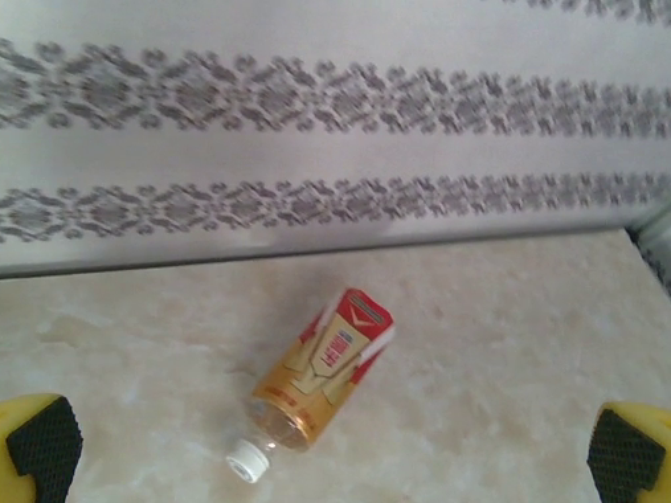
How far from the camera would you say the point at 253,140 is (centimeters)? 42cm
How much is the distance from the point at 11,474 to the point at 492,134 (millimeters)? 496mm
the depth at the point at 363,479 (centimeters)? 46cm
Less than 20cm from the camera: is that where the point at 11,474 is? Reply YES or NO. YES
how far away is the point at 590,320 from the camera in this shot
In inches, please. 25in
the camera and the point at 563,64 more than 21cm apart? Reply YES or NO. YES
